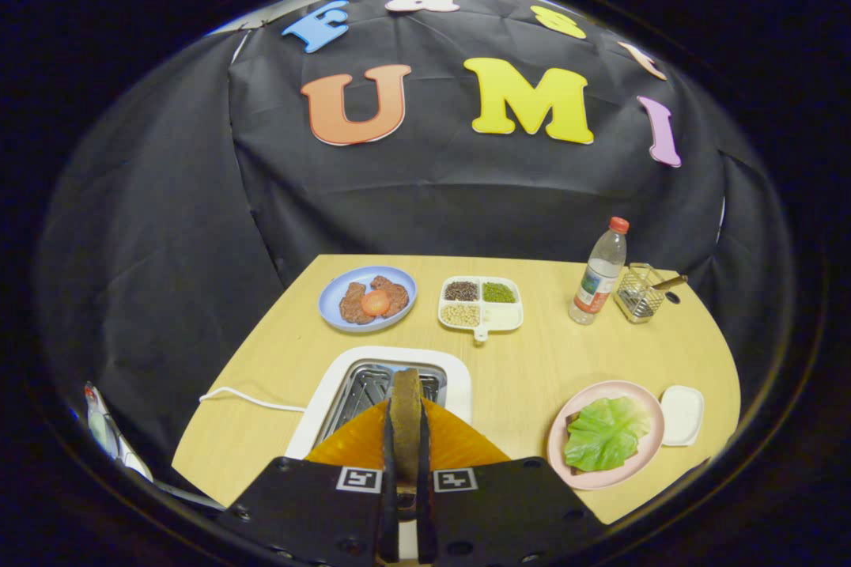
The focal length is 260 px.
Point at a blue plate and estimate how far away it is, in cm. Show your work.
Location: (362, 275)
Edges: (319, 311), (416, 287)
Apparent size = sqrt((416 - 319)**2 + (311 - 287)**2) = 100 px
Physical size ~ 20.7 cm
Distance from the camera = focal length * physical size / apparent size = 260 * 20.7 / 100 = 53.8 cm
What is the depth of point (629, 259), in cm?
68.0
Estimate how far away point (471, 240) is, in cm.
73.3
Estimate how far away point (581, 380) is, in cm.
32.3
